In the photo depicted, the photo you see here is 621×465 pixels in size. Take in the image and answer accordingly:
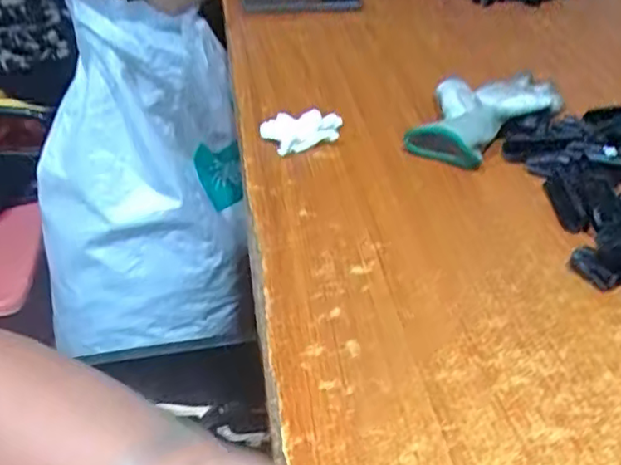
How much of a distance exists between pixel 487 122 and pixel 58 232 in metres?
0.565

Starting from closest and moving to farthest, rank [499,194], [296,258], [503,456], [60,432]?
[60,432] → [503,456] → [296,258] → [499,194]

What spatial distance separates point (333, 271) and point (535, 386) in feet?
0.494

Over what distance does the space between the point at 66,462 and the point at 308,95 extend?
55.4 centimetres

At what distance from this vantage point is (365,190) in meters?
0.559

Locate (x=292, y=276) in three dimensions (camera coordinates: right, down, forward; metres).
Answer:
(-0.012, 0.031, 0.448)

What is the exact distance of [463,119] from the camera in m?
0.571

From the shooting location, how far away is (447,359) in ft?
1.283

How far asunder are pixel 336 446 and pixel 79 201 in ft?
1.961

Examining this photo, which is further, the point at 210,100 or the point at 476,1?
the point at 476,1

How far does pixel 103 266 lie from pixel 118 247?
0.128 feet

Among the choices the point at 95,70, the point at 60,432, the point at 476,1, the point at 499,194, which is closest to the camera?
the point at 60,432

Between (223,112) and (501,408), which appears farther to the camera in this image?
(223,112)

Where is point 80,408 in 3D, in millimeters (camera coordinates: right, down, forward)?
(-97, 74, 274)

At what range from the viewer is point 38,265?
3.431 feet

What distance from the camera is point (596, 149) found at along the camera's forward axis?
22.05 inches

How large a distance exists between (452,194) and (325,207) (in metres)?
0.113

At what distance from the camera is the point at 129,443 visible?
255 mm

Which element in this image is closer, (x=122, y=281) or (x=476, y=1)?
(x=122, y=281)

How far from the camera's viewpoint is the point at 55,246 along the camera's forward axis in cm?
85.5

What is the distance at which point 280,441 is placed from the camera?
33.5 cm

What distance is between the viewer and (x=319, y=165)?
1.875ft

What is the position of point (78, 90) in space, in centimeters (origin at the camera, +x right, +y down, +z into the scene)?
(-33.2, -20.3, 92.9)
